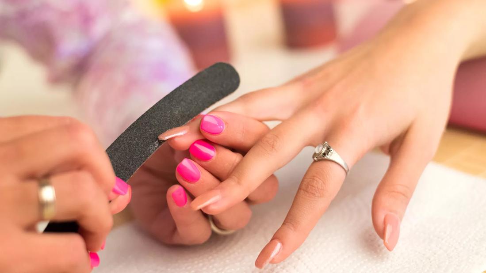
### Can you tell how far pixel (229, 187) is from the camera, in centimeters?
40.5

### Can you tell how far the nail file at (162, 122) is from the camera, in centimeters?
41.2

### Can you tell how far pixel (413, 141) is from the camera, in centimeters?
45.9

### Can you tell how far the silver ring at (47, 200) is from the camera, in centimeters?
31.0

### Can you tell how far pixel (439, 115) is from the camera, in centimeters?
47.6

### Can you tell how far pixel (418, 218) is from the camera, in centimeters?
44.3

